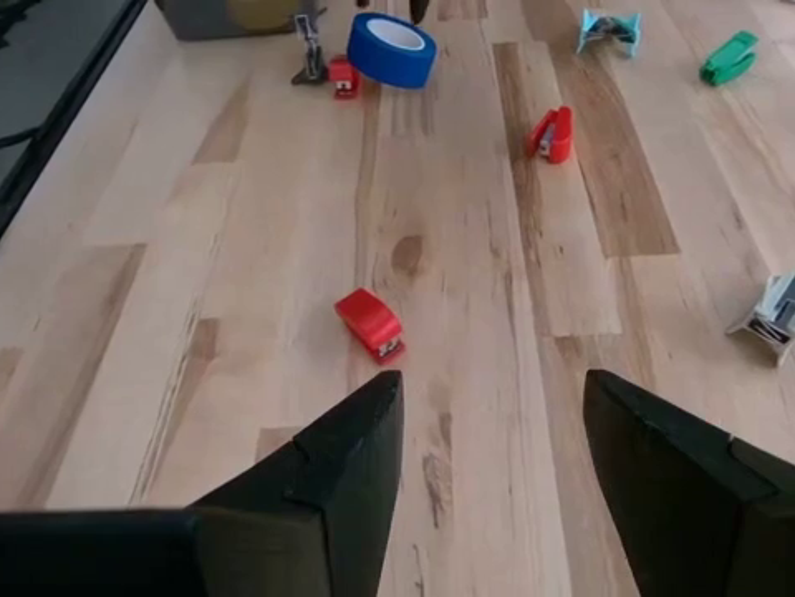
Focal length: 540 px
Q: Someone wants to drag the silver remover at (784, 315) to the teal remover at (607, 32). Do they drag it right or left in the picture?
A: left
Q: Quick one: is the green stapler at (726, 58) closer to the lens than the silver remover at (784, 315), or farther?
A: farther
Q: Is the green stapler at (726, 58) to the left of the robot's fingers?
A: no
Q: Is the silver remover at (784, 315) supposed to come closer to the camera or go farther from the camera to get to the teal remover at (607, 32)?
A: farther
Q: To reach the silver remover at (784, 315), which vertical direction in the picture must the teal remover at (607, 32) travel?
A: down
